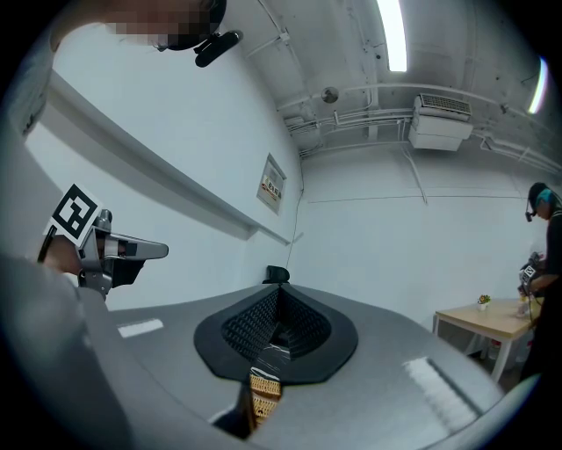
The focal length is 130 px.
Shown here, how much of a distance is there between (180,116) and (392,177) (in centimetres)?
229.3

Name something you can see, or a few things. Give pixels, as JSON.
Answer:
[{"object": "box", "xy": [262, 390]}]

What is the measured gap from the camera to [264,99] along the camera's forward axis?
3.957 ft

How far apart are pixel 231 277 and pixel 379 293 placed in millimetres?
1477

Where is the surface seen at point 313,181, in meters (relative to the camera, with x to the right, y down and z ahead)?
(0.497, -0.603, 2.018)

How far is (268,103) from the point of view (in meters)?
1.269

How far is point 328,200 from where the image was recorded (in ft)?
5.869

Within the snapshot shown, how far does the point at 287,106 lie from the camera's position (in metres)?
1.420

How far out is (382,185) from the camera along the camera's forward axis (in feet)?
4.982

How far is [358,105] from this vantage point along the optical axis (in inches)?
52.42

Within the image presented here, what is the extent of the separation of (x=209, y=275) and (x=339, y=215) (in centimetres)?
156.8

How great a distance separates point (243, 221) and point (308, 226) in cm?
95.6

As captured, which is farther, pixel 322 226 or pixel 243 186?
pixel 322 226

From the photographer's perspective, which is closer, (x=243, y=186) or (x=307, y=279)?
(x=243, y=186)

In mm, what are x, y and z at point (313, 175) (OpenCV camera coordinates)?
(510, -719, 2057)

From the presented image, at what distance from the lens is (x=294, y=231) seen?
5.844 ft

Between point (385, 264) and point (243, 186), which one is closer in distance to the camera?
point (243, 186)

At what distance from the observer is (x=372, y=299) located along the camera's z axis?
43.59 inches
